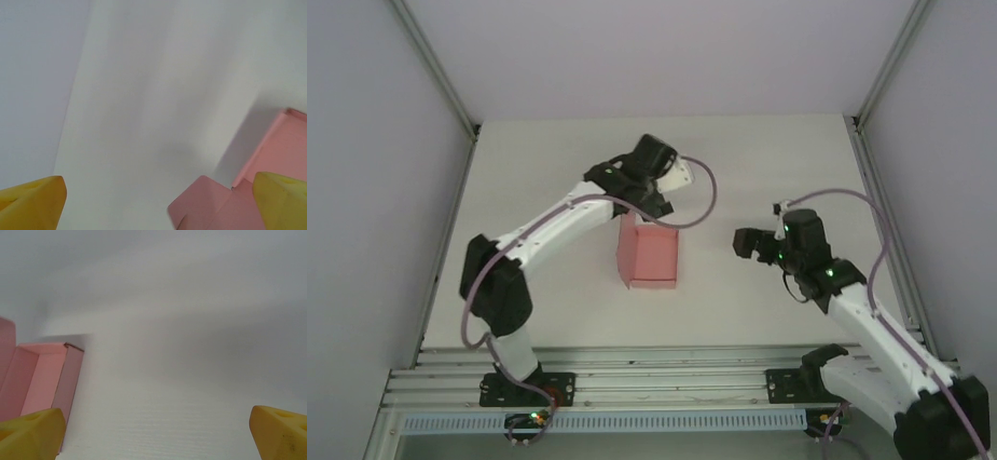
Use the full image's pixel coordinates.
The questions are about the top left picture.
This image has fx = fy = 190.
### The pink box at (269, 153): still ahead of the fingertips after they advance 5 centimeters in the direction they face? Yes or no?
yes

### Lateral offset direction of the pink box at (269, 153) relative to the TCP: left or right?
right

